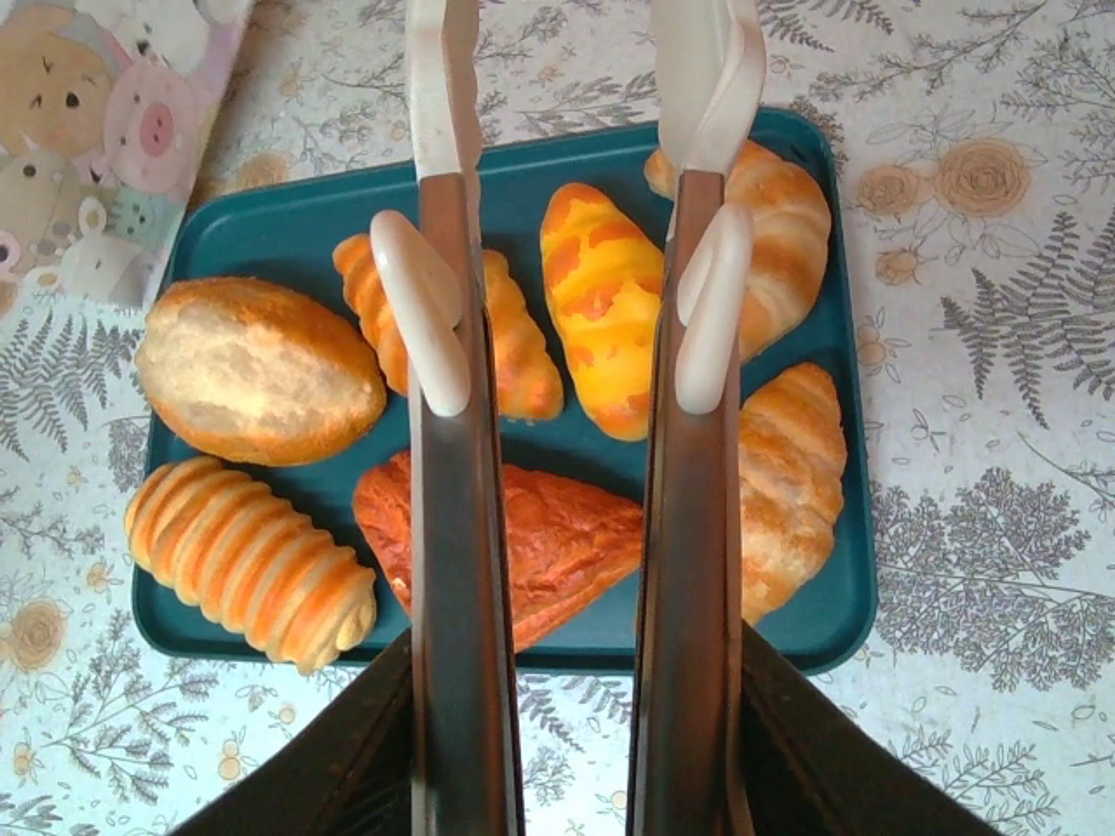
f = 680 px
### Could the gripper sweep through the whole left half of the photo and hit the oval bun?
Yes

### If the ridged roll at x=250, y=561 is to end up where the reddish flat pastry is now, must it go left or right in the camera view?
Right

### To pass between the oval bun and the yellow-orange roll at x=601, y=305 without going around either, which side of the yellow-orange roll at x=601, y=305 should the fingers skim past, left or right?
Left

### To tow the ridged roll at x=250, y=561 farther from the reddish flat pastry, which way should the robot drag it, right or left?
Left

